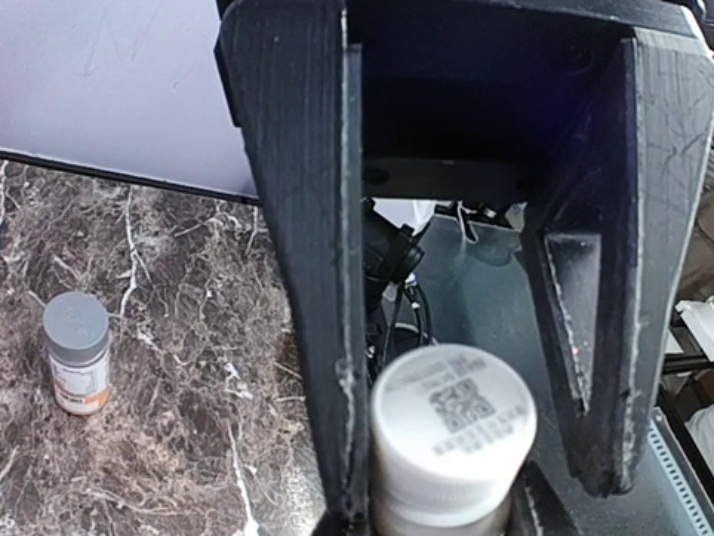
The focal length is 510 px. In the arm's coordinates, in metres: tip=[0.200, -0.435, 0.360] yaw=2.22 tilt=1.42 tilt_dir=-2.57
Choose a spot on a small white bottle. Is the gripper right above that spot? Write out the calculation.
Small white bottle: pixel (452, 418)
Where the gripper would land: (444, 486)
Offset right in the image ≈ -0.014 m
Offset up in the image ≈ -0.004 m
Image right, in the arm's axes = (cos(yaw), sin(yaw)) = (cos(2.22), sin(2.22)) = (-0.605, 0.797)
Image up, in the arm's axes = (-sin(yaw), cos(yaw)) = (-0.797, -0.605)
Move = offset right × image right + offset up × image up = -0.014 × (-0.605, 0.797) + (-0.004) × (-0.797, -0.605) = (0.012, -0.009) m
Target = tip + move = (0.200, -0.435) + (0.012, -0.009) = (0.212, -0.444) m
Length of the move = √(0.012² + (-0.009)²) = 0.015 m
Lined up (within 0.02 m)? 0.015 < 0.02, so yes
